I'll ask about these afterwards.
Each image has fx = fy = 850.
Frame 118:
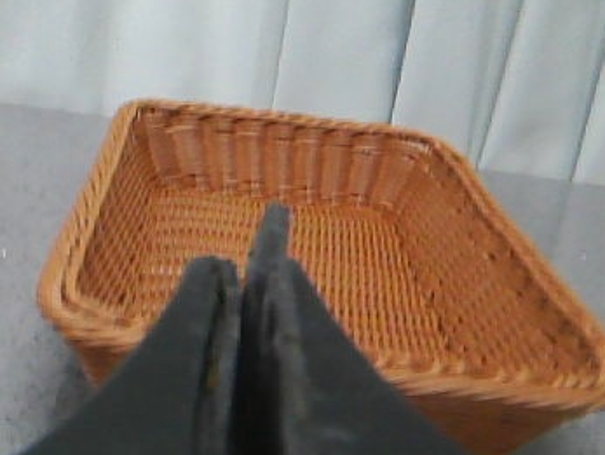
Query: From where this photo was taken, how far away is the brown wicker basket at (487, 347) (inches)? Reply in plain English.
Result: The camera is 17.7 inches from the brown wicker basket at (487, 347).
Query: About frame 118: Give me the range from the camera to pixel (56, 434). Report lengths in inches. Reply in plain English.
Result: Its depth is about 2.9 inches.
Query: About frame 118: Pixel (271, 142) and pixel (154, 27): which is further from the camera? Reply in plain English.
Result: Pixel (154, 27) sits farther back.
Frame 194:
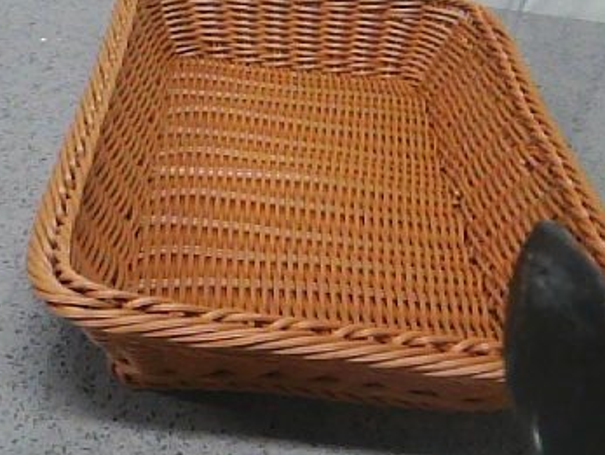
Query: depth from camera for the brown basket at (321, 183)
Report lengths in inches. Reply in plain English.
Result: Around 18.7 inches.
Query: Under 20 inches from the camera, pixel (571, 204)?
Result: Yep.
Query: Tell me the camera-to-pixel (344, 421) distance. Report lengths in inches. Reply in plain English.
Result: It's roughly 14.3 inches from the lens.
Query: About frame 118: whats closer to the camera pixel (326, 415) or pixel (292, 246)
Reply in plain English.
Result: Pixel (326, 415), by the look of it.
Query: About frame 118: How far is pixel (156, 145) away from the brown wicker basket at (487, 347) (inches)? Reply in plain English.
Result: I'd say 11.3 inches.
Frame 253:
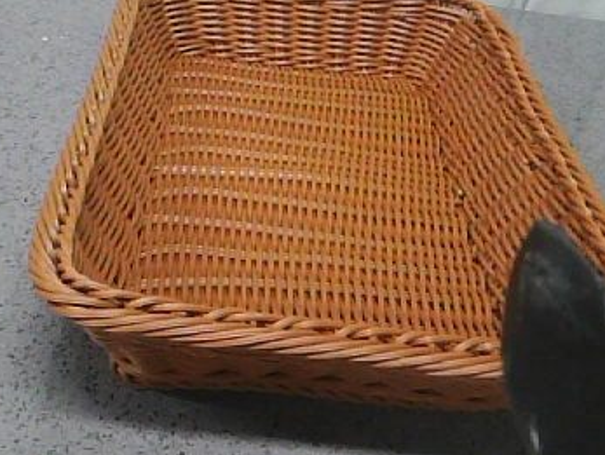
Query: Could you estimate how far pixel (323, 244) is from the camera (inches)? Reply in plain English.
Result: It's 17.0 inches away.
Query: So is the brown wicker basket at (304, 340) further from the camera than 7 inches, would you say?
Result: Yep.
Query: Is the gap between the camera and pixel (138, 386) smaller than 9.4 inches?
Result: Nope.
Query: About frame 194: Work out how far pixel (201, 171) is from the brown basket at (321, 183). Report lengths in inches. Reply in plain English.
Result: It's about 2.6 inches.
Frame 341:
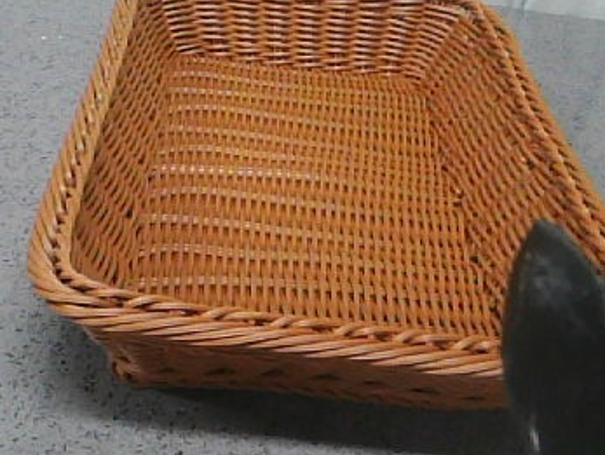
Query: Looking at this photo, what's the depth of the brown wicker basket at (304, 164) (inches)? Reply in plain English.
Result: Close to 19.1 inches.
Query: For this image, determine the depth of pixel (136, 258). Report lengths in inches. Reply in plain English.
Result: It's 15.6 inches away.
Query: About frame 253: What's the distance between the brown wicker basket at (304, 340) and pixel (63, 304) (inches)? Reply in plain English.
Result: Roughly 3.3 inches.
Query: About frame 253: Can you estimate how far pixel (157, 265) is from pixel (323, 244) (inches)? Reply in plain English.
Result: approx 3.4 inches
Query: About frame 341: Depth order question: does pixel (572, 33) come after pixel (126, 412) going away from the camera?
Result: Yep.
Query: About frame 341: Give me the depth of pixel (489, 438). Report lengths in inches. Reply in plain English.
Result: Roughly 14.6 inches from the viewpoint.
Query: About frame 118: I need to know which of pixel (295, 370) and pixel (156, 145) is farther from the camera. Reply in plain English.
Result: It would be pixel (156, 145).
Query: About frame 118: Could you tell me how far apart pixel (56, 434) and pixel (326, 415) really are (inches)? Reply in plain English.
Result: I'd say 0.9 inches.
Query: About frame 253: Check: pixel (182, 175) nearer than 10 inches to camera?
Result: Nope.
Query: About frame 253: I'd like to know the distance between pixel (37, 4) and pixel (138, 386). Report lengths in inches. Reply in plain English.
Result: Close to 14.7 inches.
